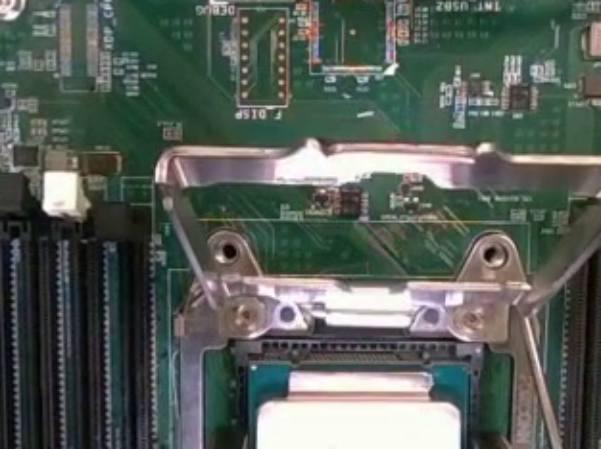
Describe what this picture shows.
A close-up of a green circuit board with a processor in its socket, a raised metal frame above it, and rows of dark slots at the sides.

Need depth of the motherboard at 162,71 from the camera. In centimetres, please. Return JSON.
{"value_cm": 16.0}

how far is the motherboard at 162,71 from the bracket at 396,173 in real life
In centimetres, please. Return JSON.
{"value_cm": 5.4}

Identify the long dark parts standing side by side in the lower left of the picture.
They are memory slots.

What depth would a depth sensor at the camera report for the bracket at 396,173? In centimetres, please. Return JSON.
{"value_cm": 15.8}

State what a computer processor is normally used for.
Running programs and processing data.

How far away does the surface at 571,248 sit from the point where this was shot? In centimetres, please. Return JSON.
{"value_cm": 15.4}

